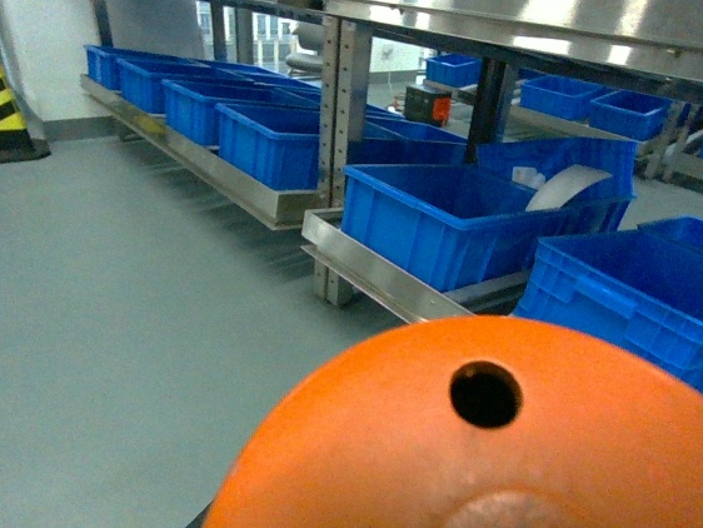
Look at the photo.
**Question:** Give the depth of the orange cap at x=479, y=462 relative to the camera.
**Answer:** I'd say 6.5 cm.

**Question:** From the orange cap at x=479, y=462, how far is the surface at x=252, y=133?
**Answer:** approx 150.6 cm

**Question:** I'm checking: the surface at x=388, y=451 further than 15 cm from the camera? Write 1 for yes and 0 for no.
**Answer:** 0

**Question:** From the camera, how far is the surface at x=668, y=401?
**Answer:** The camera is 7.3 cm from the surface at x=668, y=401.

